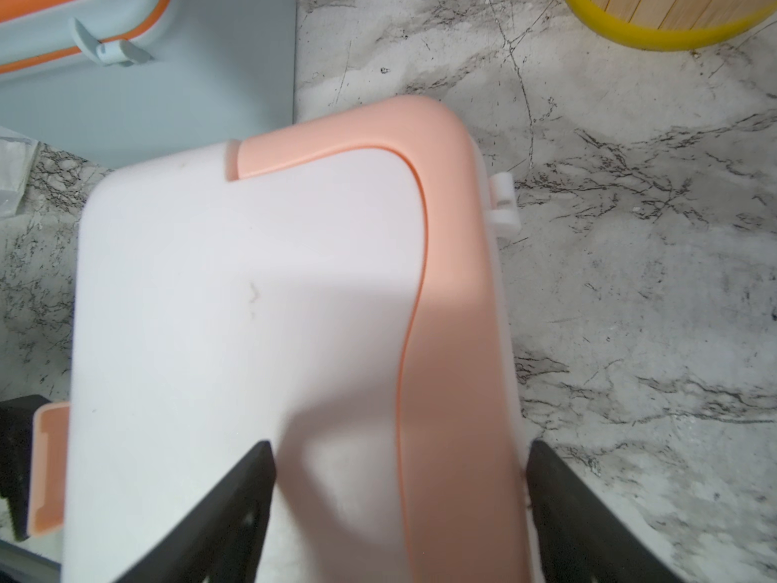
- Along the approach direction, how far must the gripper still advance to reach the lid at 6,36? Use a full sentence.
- The approach depth from the fingertips to the lid at 6,36 is about 14.1 centimeters.
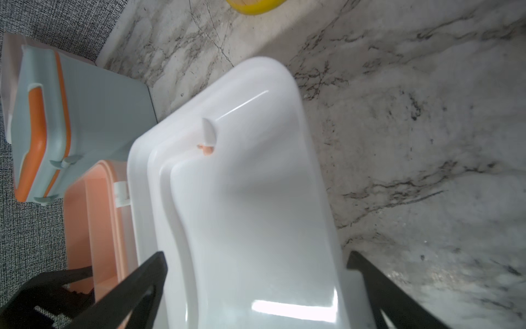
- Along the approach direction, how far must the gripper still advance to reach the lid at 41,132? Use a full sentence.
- The approach depth from the fingertips to the lid at 41,132 is about 14.6 centimeters.
